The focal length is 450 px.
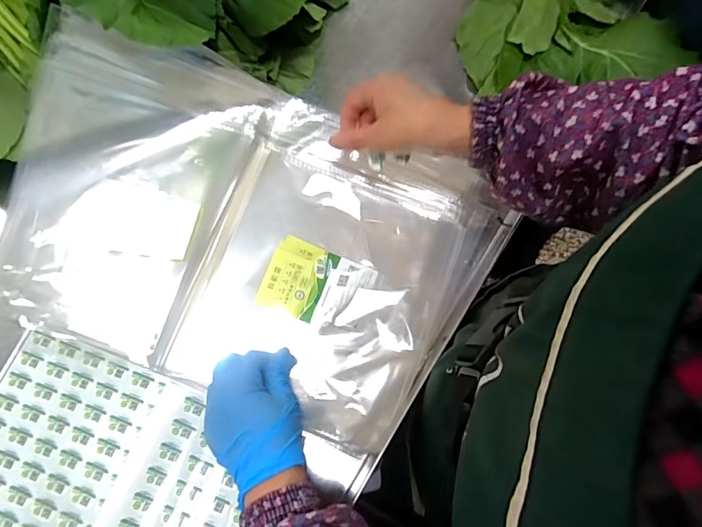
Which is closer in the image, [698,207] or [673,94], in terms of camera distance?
[698,207]

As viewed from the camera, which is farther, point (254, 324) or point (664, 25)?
point (664, 25)

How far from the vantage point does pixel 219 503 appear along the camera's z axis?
1.220ft

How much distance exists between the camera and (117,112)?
0.43 metres

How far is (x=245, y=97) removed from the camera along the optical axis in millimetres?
487

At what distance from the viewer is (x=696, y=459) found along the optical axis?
0.14 metres

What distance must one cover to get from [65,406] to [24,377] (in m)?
0.05

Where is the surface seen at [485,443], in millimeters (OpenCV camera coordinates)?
(69, 94, 238)

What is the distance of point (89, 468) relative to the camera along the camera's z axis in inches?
14.97

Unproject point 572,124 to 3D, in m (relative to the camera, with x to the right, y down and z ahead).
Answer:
(0.173, -0.108, 0.369)

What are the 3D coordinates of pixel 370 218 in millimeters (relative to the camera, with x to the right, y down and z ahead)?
(19, -46, 478)

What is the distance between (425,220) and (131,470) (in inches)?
14.54

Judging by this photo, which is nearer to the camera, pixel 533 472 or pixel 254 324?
pixel 533 472

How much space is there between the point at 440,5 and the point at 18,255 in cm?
56.6

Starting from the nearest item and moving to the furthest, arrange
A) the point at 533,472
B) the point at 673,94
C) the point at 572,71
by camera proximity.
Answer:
the point at 533,472 → the point at 673,94 → the point at 572,71

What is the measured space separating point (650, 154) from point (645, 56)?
0.26 metres

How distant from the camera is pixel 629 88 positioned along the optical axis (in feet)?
1.21

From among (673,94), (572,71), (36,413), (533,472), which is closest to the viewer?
(533,472)

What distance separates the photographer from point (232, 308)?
0.43m

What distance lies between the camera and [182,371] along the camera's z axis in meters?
0.40

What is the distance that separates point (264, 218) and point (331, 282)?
0.312 ft

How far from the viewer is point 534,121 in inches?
14.66

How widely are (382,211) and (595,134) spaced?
205mm
